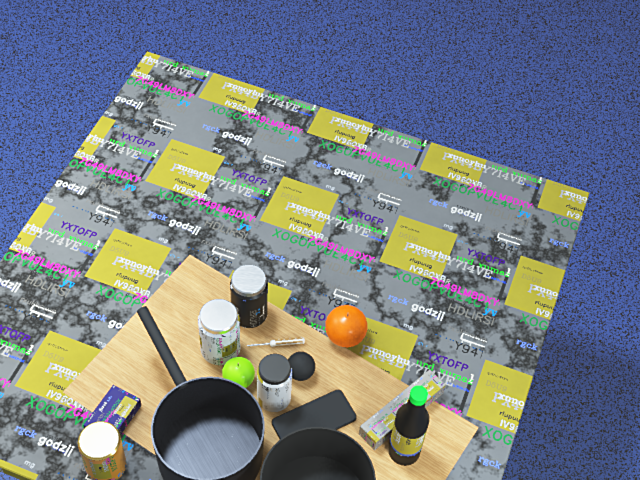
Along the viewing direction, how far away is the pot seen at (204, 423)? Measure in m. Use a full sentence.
From the viewpoint of this photo, the pot seen at (204, 423) is 1.99 m away.
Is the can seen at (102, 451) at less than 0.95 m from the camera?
no
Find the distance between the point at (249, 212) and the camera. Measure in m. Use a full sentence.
In camera coordinates, the point at (249, 212) has a depth of 2.30 m.
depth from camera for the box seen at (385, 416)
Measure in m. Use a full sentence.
From the lens, the box seen at (385, 416) is about 1.98 m away.
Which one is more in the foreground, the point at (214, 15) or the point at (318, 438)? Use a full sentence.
Of the point at (214, 15) and the point at (318, 438), the camera is closer to the point at (318, 438).
